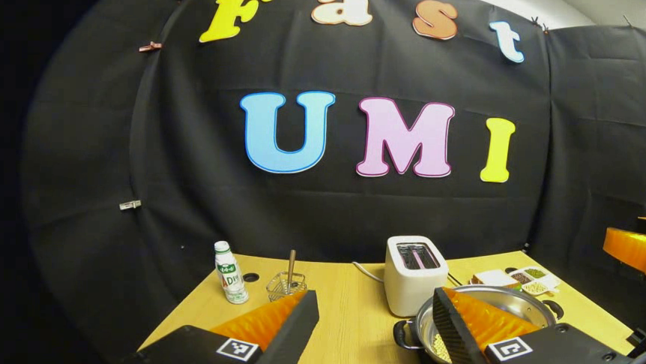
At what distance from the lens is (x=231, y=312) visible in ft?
1.651

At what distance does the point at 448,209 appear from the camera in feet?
2.782

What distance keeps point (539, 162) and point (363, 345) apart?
1129 mm

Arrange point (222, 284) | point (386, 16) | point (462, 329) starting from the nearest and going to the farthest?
point (462, 329), point (222, 284), point (386, 16)

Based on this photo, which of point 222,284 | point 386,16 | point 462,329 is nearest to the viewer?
point 462,329

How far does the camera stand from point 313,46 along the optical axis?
2.571 ft

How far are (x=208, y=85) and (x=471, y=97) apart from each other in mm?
1062

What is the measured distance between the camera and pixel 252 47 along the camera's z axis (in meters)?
0.792

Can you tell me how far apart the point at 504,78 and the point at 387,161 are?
28.06 inches

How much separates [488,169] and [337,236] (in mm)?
689

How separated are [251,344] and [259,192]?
0.821 metres

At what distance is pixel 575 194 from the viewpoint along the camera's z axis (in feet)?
2.054

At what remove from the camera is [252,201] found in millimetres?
872

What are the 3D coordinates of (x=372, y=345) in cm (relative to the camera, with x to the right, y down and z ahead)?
(8.2, 40.2, 39.9)

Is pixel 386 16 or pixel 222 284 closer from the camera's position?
pixel 222 284

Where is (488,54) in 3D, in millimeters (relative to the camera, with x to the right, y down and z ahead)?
(691, -661, 727)

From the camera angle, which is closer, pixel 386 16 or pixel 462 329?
pixel 462 329

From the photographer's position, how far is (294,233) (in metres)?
0.896

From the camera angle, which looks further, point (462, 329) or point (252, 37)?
point (252, 37)

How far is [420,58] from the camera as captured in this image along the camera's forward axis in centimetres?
76.4

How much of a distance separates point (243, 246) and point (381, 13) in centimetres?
120.7

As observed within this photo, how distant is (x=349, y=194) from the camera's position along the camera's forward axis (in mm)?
865

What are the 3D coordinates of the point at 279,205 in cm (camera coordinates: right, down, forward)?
(-16.2, 9.6, 88.0)
